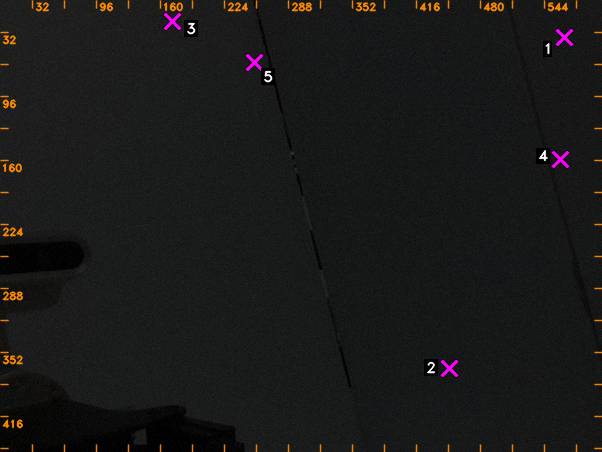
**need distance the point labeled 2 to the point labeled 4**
About 269 mm.

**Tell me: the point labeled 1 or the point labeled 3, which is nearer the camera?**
The point labeled 1.

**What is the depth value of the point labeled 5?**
About 1024 mm.

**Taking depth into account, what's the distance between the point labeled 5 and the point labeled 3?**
About 113 mm.

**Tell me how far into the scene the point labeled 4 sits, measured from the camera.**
About 654 mm.

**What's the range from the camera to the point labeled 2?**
About 824 mm.

